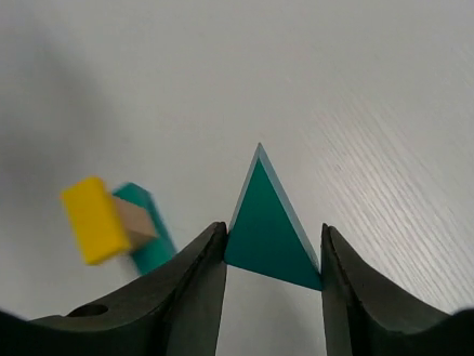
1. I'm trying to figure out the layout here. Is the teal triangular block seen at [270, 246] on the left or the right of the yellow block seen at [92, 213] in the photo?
Right
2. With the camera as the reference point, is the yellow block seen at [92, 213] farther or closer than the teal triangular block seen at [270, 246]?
Farther
